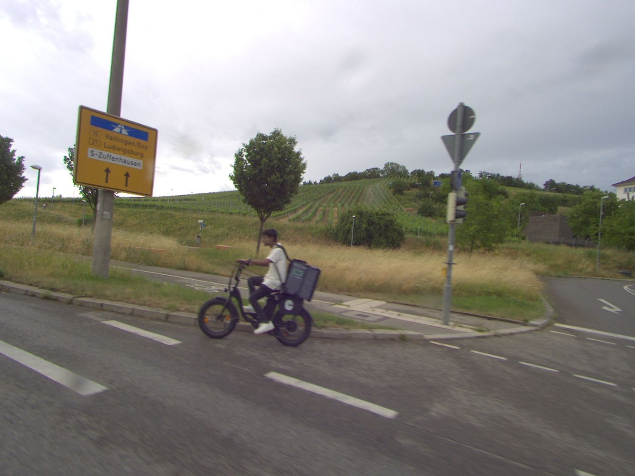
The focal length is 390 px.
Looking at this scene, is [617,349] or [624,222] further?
[624,222]

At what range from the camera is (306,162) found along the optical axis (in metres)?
18.7

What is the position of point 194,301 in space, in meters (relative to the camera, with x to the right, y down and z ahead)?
(-2.42, 1.20, 7.57)

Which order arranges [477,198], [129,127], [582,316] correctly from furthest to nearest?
[477,198] > [582,316] > [129,127]

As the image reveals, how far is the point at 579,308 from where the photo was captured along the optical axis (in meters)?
14.5

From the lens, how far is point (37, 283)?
24.7 ft

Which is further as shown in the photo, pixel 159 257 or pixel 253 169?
pixel 253 169

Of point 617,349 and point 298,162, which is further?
point 298,162

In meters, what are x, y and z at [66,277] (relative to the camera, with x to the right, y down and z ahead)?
(-5.62, 0.85, 8.53)

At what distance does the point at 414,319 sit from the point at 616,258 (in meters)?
44.2

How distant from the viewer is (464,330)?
806 cm

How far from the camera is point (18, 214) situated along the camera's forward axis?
53138 mm

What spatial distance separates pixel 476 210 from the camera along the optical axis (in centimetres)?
2788

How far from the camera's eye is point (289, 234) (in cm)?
4474

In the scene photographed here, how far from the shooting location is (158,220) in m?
53.3

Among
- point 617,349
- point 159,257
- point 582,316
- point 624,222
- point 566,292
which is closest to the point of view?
point 617,349

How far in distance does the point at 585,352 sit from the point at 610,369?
3.50 ft

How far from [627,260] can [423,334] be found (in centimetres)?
4519

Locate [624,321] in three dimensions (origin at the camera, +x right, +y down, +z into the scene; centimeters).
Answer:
(947, 250, 1238)

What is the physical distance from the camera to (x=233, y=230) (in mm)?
45602

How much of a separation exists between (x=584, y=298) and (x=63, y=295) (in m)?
20.3

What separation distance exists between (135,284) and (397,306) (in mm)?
6542

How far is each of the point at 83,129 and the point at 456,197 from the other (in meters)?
8.64
